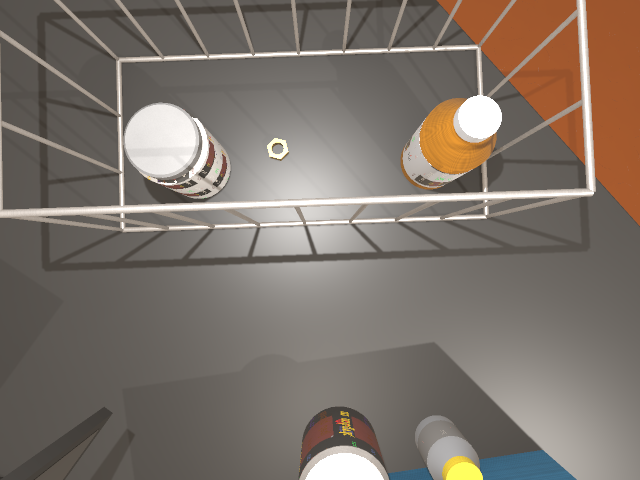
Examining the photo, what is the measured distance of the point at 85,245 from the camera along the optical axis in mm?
498

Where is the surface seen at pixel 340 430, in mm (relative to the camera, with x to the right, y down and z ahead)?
(18, 163, 421)

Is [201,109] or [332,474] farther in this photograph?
[201,109]

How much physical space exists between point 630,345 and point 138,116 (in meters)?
0.508

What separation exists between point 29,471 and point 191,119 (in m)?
0.250

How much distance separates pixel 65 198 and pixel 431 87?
15.36 inches

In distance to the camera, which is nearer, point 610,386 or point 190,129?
point 190,129

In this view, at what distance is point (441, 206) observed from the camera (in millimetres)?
499

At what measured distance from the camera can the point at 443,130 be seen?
0.368 metres

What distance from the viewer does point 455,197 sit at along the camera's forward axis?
11.86 inches

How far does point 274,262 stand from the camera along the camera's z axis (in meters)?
0.498

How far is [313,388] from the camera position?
19.44 inches

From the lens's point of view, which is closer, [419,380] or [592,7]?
[419,380]

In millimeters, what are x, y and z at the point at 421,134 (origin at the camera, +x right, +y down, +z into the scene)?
(82, -85, 397)

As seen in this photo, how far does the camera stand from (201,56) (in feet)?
1.634

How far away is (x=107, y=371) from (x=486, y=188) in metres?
0.424

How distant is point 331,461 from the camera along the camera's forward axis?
0.383 metres
